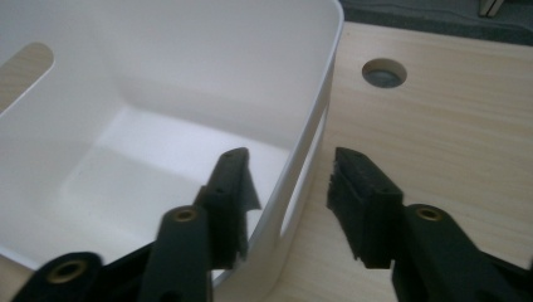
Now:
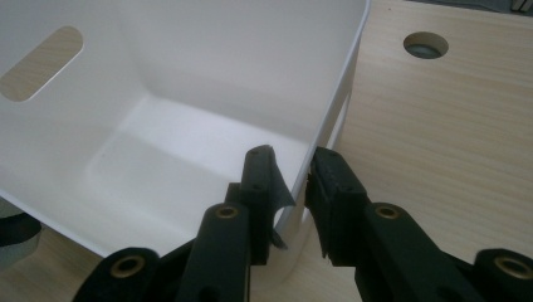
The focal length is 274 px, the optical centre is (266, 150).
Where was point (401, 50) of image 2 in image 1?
[359, 79]
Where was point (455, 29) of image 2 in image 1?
[415, 55]
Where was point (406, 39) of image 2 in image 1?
[365, 66]
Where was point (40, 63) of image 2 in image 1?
out of view
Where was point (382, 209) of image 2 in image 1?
on the gripper
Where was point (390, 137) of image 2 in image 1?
hidden
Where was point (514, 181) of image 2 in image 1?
[473, 226]
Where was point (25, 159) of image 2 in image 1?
out of view
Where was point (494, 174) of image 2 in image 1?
[453, 218]
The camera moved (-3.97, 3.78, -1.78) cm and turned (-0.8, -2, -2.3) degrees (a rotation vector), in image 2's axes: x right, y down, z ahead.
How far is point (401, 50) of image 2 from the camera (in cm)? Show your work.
In image 1: (359, 79)
Lens distortion: small
With the camera's turn undone = (359, 79) rotated by (0.8, 2, 2.3) degrees = (373, 78)
Disparity in x = 373 - 401 = -28 px
Pixels from centre = 373 - 266 = 107 px
Depth = (focal length * move right - pixels from centre * move ahead) / disparity = (274 * (-3.97) - 107 * (-1.78)) / (-28) = (-1087.78 - (-190.46)) / (-28) = -897.32 / (-28) = 32.0 cm
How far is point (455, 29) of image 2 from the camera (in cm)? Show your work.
In image 1: (415, 55)
Lens distortion: small
With the camera's turn undone = (415, 55) rotated by (0.8, 2, 2.3) degrees = (432, 55)
Disparity in y = 55 - 29 = 26 px
Pixels from centre = 55 - 150 = -95 px
Depth = (focal length * move down - pixels from centre * move ahead) / disparity = (274 * 3.78 - (-95) * (-1.78)) / 26 = (1035.72 - 169.1) / 26 = 866.62 / 26 = 33.3 cm
